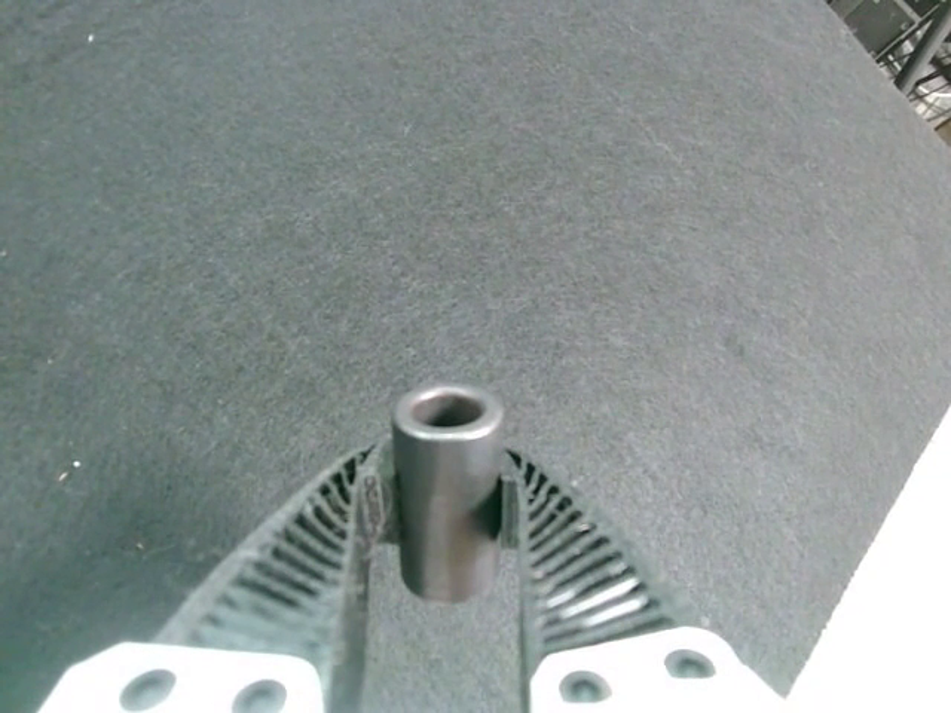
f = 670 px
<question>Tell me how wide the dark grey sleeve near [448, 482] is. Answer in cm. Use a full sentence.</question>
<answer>The dark grey sleeve near [448, 482] is roughly 1.8 cm across.</answer>
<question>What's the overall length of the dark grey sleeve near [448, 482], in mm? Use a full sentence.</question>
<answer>Along its longest axis, the dark grey sleeve near [448, 482] measures 42 mm.</answer>
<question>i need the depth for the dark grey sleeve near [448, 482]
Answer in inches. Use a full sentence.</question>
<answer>The camera is separated from the dark grey sleeve near [448, 482] by 4.6 in.</answer>
